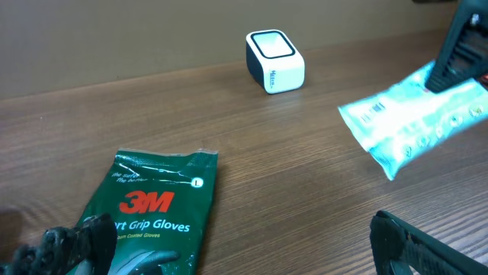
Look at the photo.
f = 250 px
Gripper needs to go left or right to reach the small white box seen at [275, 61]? Going by the photo, right.
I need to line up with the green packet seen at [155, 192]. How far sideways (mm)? 102 mm to the left or so.
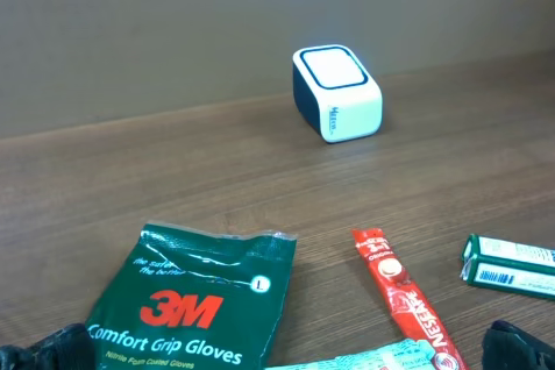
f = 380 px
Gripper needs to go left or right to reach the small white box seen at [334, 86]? Going by the photo, right.
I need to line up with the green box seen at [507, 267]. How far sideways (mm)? 163 mm to the right or so.
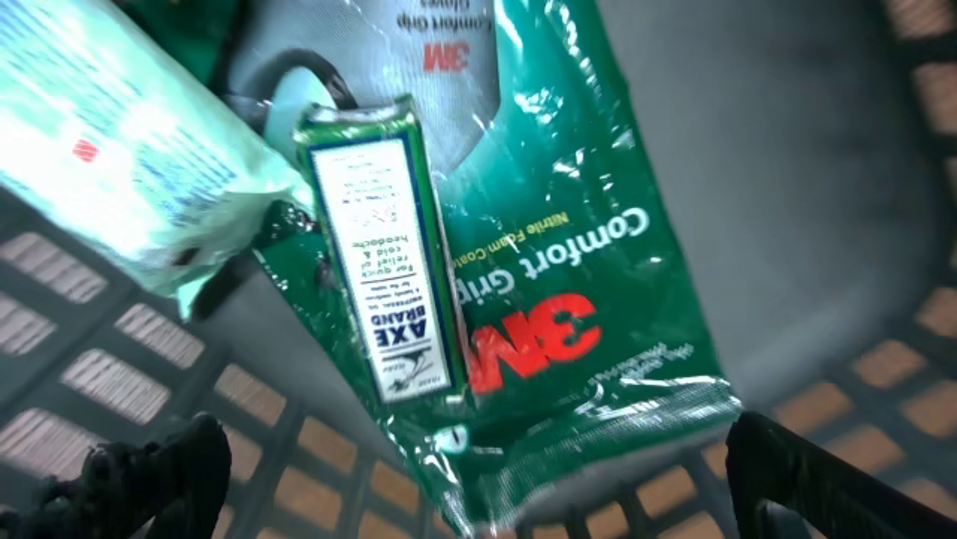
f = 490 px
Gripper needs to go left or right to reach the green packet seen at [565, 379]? Going by the photo, right.
